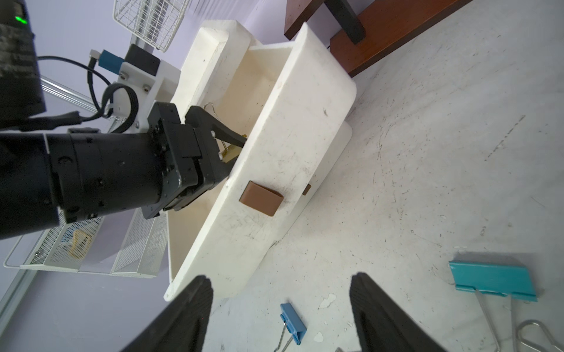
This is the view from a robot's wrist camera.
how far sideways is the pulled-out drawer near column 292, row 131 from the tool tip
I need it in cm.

right: 1.1cm

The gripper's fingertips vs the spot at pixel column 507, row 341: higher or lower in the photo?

higher

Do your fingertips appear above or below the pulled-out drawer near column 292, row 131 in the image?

below

